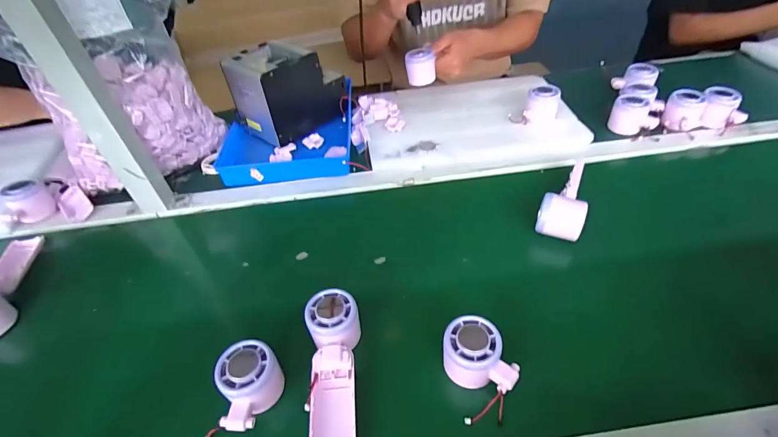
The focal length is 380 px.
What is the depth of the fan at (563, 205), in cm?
54.9
